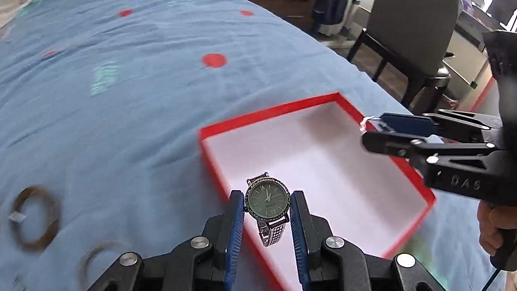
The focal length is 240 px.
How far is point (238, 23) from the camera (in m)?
0.538
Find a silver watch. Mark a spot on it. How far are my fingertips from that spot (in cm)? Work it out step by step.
Where the fingertips would meet: pixel (265, 198), depth: about 13.1 cm
Silver watch: pixel (267, 204), depth: about 11.5 cm
Ahead = object depth - fingertip depth = 11.5 - 13.1 = -1.6 cm
Right of the fingertips: about 0.1 cm
Down from the fingertips: about -0.1 cm
Distance = sqrt(ahead^2 + right^2 + down^2) = sqrt((-1.6)^2 + 0.1^2 + (-0.1)^2) = 1.6 cm
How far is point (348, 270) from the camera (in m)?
0.063
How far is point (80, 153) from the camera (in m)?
0.216
